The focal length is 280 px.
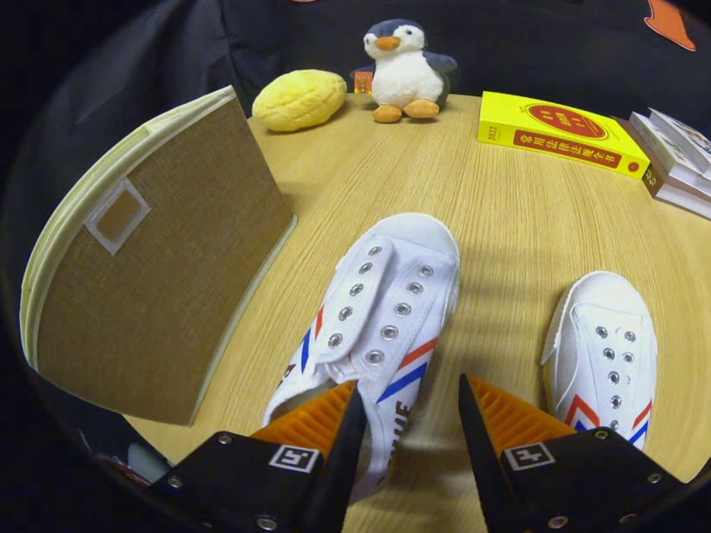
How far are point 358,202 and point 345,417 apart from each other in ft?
0.819

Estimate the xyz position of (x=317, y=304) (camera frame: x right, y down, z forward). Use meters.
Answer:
(-0.032, 0.036, 0.234)

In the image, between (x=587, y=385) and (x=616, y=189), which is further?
(x=616, y=189)

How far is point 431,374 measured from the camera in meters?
0.179

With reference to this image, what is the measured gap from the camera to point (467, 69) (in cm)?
47.3

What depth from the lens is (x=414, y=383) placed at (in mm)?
137

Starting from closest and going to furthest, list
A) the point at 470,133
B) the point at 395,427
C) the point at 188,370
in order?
the point at 395,427 < the point at 188,370 < the point at 470,133

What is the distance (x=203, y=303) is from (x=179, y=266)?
0.042m

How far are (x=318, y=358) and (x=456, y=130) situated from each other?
401 mm

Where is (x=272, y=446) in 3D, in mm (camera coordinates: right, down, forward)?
(-32, 68, 74)

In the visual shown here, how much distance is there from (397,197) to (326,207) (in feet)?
0.258

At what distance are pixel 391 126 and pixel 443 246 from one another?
32.6cm

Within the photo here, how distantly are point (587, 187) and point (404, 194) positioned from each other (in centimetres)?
23.1

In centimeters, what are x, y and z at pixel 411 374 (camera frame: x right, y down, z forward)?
(2.7, 6.6, 13.9)

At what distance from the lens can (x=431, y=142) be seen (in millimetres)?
353

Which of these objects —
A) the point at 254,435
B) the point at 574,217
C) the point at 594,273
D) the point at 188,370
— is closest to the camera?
the point at 254,435

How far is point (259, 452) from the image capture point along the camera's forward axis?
0.069m

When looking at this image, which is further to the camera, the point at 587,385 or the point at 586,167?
the point at 586,167

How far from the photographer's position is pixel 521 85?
1.440ft

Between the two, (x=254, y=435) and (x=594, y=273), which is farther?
(x=594, y=273)

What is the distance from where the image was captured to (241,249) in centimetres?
23.3

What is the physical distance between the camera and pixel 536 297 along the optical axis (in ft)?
0.632

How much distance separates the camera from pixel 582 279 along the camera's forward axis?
0.151m
